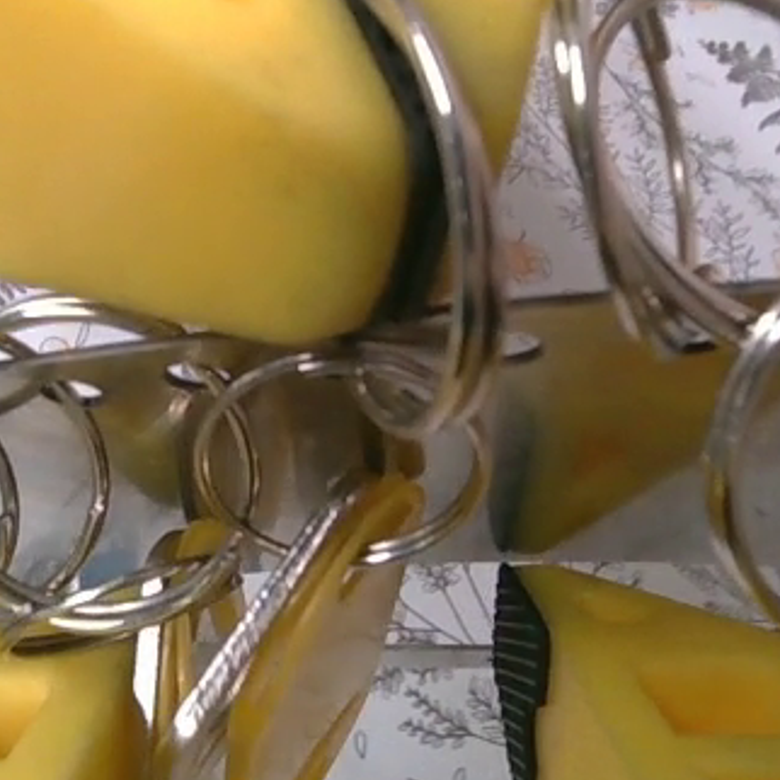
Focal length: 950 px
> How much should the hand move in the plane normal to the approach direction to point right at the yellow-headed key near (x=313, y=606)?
Just 0.003m to the left and 0.008m up.
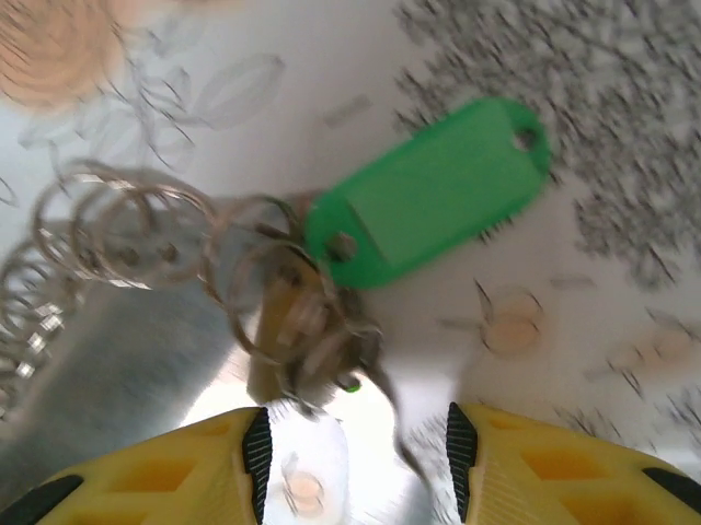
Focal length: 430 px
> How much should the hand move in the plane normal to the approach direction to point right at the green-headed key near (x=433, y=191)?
Just 0.014m to the right and 0.049m up.
